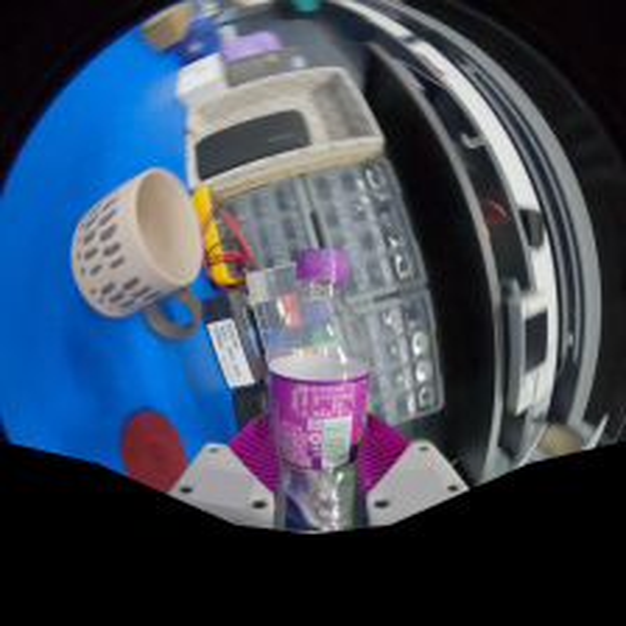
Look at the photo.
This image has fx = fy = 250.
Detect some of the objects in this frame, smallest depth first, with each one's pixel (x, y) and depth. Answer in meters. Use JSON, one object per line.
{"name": "beige mug", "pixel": [141, 244], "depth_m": 0.106}
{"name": "dark red coaster", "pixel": [152, 451], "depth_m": 0.149}
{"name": "black box", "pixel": [227, 319], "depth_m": 0.329}
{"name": "black case", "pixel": [278, 132], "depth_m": 0.333}
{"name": "yellow multimeter", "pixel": [222, 272], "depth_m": 0.361}
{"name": "clear plastic organizer box", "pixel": [359, 210], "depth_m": 0.433}

